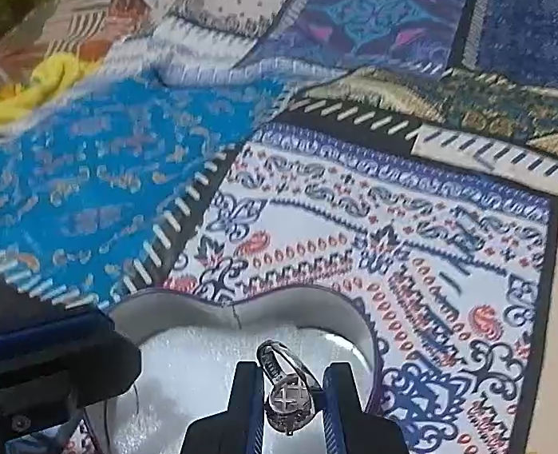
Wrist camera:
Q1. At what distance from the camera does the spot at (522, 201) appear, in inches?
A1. 9.1 inches.

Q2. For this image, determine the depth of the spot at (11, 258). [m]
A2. 0.242 metres.

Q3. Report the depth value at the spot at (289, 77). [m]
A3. 0.369 metres.

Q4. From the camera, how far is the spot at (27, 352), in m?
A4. 0.111 metres.

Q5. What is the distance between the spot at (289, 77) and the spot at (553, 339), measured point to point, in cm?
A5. 27.0 centimetres.

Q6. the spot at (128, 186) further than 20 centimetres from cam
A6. Yep.

